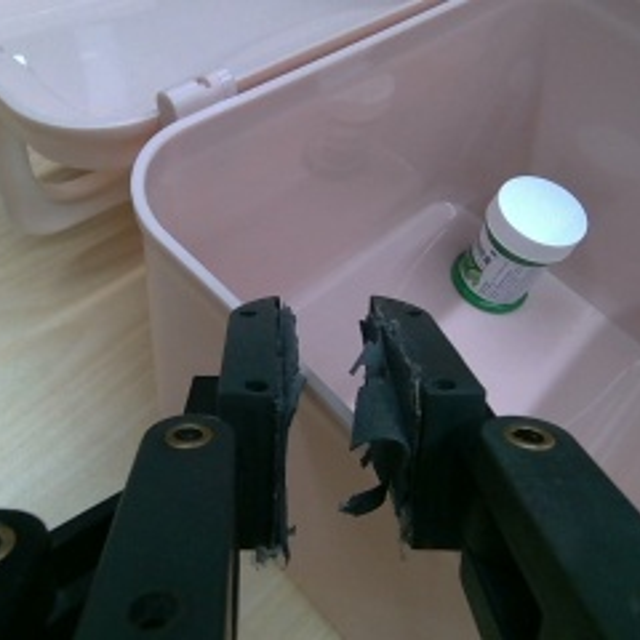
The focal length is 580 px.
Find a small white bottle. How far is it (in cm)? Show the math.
Position in the image: (534, 230)
Edges: (463, 295), (564, 189)
Apparent size = sqrt((564 - 463)**2 + (295 - 189)**2) = 146 px
Physical size ~ 6.5 cm
Distance from the camera = focal length * physical size / apparent size = 580 * 6.5 / 146 = 25.8 cm
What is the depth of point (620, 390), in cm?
27.1
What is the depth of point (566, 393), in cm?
26.7
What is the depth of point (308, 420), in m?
0.100
